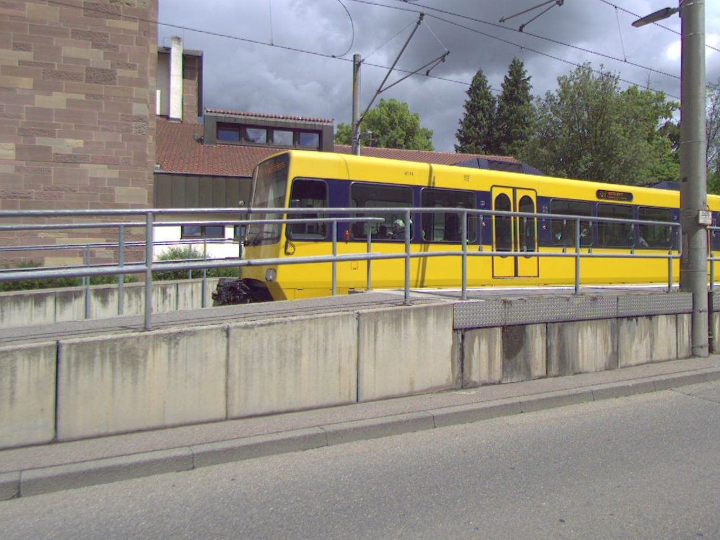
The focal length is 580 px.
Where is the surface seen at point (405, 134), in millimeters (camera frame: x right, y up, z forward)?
(4945, 14146, 62325)

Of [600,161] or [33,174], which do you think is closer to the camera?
[33,174]

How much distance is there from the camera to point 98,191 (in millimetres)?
19302

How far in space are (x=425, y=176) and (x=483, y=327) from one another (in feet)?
22.2

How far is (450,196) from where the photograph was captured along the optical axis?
600 inches

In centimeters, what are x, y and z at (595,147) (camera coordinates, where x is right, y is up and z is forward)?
(1137, 568, 2726)

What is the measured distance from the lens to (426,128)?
6823 centimetres

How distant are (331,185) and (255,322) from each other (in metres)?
6.68

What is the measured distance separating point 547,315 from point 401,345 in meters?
2.00

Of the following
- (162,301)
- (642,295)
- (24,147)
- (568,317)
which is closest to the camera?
(568,317)

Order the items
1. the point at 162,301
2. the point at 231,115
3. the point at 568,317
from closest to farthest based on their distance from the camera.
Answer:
1. the point at 568,317
2. the point at 162,301
3. the point at 231,115

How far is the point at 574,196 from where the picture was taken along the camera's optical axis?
1439 cm

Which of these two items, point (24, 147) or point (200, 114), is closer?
point (24, 147)

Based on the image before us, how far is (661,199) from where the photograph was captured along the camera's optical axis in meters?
16.3

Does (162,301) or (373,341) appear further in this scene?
(162,301)

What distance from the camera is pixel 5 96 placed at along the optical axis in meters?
18.6

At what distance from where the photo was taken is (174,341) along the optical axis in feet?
14.9

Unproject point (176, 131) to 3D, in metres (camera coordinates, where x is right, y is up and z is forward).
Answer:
(-9.82, 7.15, 31.25)

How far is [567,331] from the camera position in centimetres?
656

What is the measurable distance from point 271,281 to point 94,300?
14.0ft

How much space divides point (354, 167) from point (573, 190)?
633 centimetres

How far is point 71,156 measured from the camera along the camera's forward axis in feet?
62.6

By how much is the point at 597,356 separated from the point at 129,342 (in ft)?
17.0
